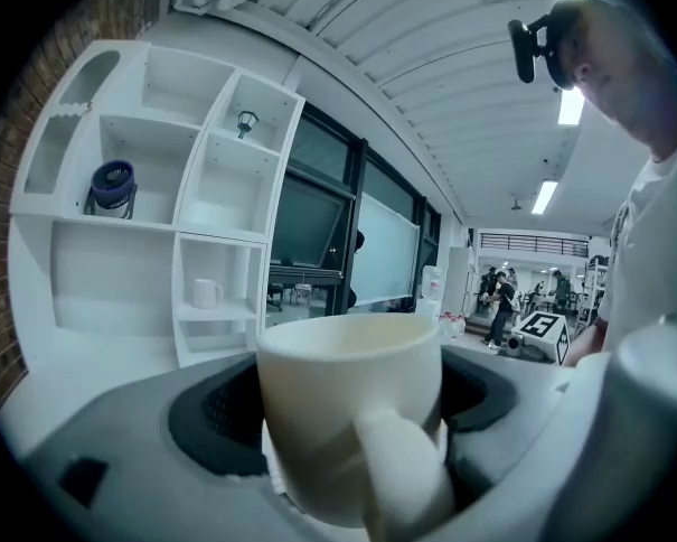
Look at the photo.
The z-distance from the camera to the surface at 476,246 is 5.91 meters.
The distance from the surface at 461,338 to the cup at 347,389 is 3.86 meters.
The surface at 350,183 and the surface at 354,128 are 0.60 meters apart.
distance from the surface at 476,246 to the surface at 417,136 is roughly 6.51 meters
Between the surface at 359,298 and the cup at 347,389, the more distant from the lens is the surface at 359,298.
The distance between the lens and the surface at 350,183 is 1.64 meters.
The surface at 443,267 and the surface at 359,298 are 2.35 meters apart.
